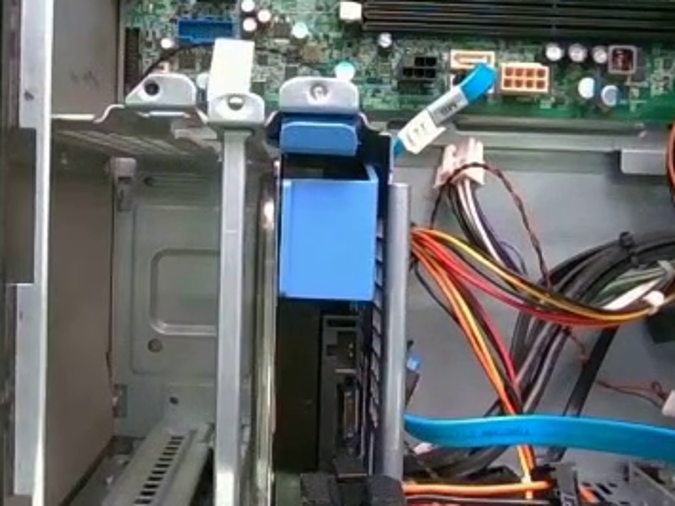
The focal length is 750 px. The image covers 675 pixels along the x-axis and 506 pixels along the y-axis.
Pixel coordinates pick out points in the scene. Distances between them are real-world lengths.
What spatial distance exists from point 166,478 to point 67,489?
34mm

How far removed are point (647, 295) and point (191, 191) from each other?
0.180m

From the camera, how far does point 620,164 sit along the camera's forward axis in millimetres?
312

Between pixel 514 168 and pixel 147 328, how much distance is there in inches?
6.58

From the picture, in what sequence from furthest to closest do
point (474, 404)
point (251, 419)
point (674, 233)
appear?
point (474, 404)
point (674, 233)
point (251, 419)

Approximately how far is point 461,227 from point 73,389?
15.5cm

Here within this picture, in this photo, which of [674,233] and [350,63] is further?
[350,63]

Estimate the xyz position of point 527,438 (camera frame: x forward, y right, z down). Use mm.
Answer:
(213, 53, 51)

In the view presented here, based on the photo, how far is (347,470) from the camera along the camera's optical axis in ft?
0.548

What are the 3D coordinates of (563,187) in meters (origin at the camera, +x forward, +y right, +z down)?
(0.317, 0.094, -0.028)

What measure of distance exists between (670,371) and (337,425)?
0.212 m

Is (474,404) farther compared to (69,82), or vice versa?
(474,404)

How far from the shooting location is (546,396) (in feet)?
1.056

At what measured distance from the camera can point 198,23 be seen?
29.0 cm

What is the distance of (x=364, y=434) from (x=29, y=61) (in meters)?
0.110

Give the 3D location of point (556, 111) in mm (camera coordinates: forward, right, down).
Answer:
(306, 88, -57)

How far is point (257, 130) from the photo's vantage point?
163 millimetres

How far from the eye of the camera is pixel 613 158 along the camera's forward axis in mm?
316

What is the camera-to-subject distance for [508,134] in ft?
1.023

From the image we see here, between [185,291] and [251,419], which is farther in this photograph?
[185,291]

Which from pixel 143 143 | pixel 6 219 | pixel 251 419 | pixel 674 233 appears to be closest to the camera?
pixel 6 219

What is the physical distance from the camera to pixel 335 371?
17.1cm

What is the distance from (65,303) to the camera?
9.55 inches
